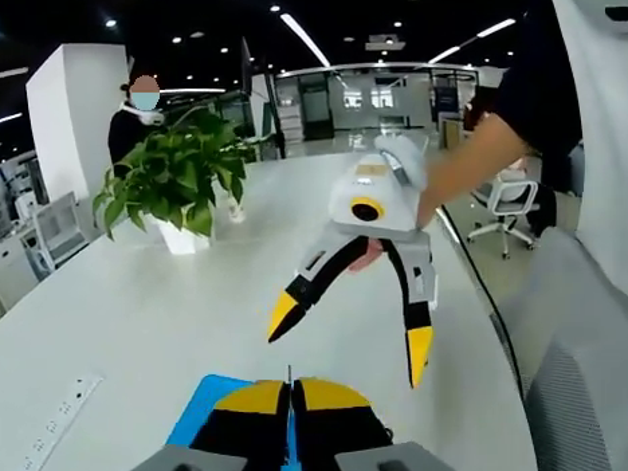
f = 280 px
By how much does the camera's distance to the potted plant at (176, 179) exceed its distance to the point at (176, 337)?
Answer:
0.11 m.
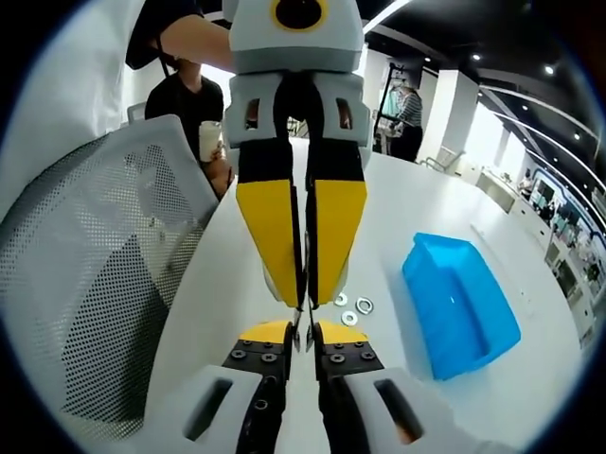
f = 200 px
By how much does the camera's distance to the point at (403, 90) exceed its distance to the point at (391, 240)?
Answer:
1.11 m.
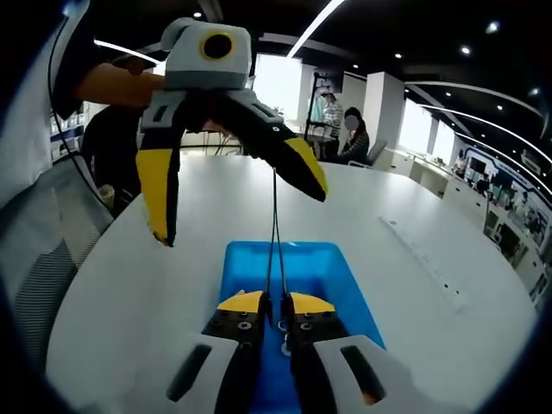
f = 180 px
By how much does the camera's distance to the point at (369, 128) exceed its distance to the point at (228, 294)?
Answer:
3.22 m.
